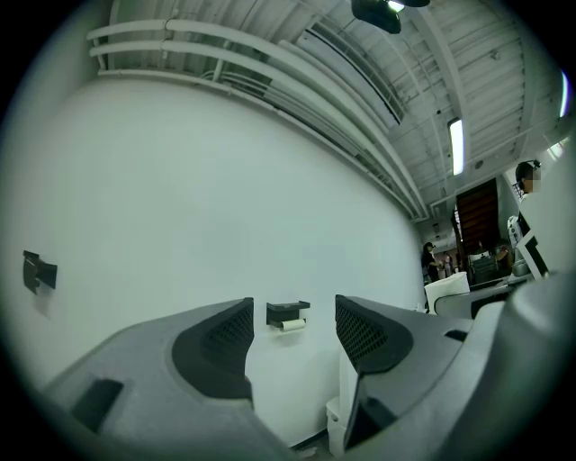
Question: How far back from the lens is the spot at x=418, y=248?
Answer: 2792 mm.

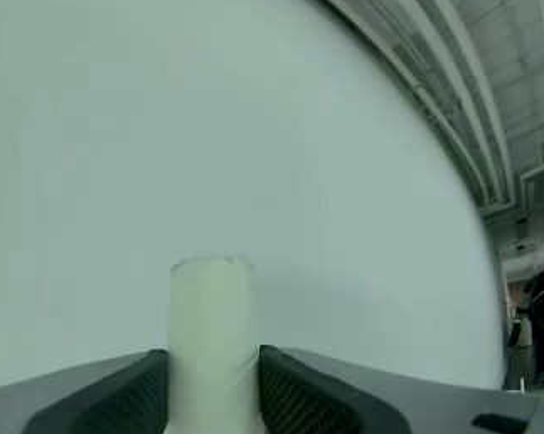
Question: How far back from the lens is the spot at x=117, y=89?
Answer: 303 mm.

